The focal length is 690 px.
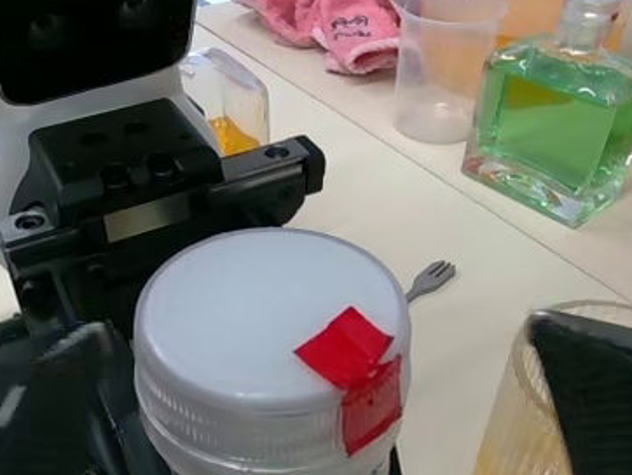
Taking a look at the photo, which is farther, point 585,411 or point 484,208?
point 484,208

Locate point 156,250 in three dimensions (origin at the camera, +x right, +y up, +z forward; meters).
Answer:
(-0.035, -0.003, 0.148)

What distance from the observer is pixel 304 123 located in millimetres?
540

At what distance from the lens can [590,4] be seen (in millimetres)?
405

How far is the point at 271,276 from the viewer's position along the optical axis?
101 millimetres

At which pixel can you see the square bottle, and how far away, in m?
(563, 131), 0.424 m

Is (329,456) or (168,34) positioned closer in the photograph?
(329,456)

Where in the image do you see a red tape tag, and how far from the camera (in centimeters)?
(357, 372), 8.7 centimeters

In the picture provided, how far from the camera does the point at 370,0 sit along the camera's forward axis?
64.3cm

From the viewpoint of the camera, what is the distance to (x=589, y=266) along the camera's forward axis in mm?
413

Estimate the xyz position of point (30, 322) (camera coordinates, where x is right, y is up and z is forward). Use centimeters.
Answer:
(-6.2, -1.8, 14.3)

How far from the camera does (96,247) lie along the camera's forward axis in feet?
0.457

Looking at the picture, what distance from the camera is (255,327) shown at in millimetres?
92

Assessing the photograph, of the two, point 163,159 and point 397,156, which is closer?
point 163,159

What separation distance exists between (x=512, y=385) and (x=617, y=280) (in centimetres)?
20.4

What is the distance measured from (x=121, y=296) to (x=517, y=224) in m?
0.343

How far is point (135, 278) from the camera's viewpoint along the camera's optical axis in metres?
0.147

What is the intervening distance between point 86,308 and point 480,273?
0.302 m

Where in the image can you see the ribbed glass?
(552, 461)

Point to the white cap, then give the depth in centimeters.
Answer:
[264,344], 9.0 centimeters

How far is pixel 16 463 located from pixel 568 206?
1.372 feet
